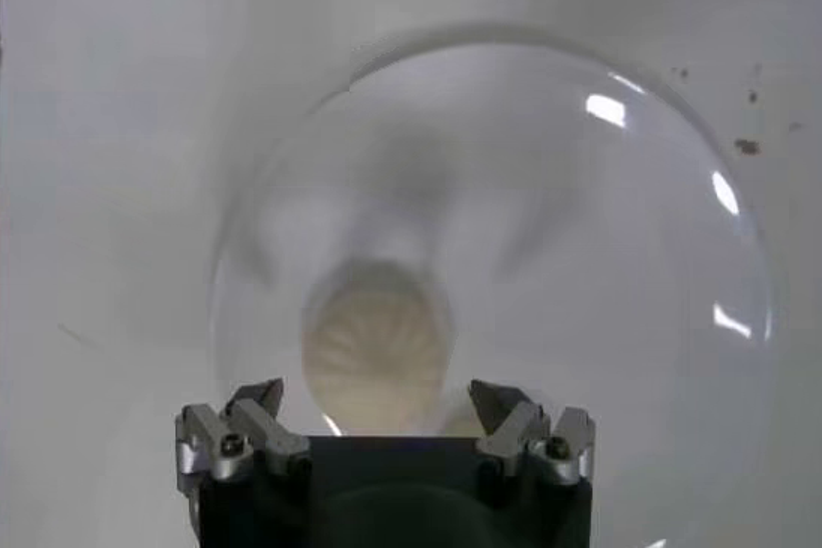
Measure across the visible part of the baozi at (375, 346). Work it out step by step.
Physical size ≈ 8.8 cm
Endpoints: (302, 346), (449, 346)
Apparent size = 449 - 302 = 147 px
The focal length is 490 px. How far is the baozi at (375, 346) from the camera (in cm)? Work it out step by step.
Depth = focal length · physical size / apparent size = 490 · 8.8 / 147 = 29.3 cm
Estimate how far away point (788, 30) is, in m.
0.287
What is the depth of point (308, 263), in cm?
28.6
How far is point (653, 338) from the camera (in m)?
0.296
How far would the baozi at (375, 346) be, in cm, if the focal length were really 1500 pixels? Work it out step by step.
Depth = focal length · physical size / apparent size = 1500 · 8.8 / 147 = 89.8 cm
